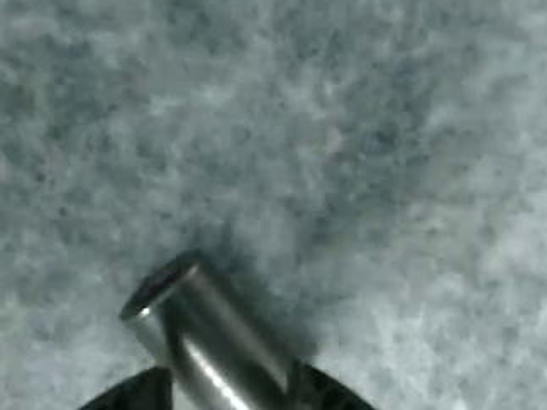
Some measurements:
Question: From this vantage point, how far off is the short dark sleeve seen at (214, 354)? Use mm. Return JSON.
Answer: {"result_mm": 123}

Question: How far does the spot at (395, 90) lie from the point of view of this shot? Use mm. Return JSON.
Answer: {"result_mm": 140}

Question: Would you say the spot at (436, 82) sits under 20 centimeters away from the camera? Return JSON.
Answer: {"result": true}

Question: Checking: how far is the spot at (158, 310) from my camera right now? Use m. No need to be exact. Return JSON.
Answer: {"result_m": 0.12}

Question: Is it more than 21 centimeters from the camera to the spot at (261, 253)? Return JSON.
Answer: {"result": false}

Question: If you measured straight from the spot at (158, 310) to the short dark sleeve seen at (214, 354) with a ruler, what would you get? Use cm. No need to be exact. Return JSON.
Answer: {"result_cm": 1}

